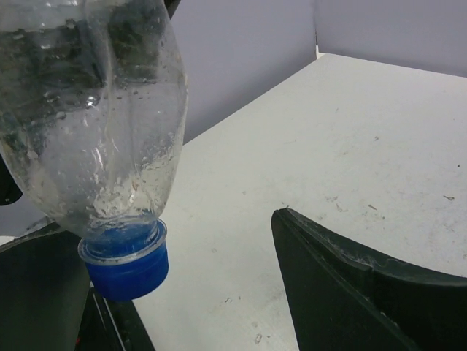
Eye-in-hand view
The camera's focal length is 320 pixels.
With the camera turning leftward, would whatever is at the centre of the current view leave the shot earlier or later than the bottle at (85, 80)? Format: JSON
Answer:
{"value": "earlier"}
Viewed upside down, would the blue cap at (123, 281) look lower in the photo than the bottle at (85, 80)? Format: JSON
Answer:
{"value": "no"}
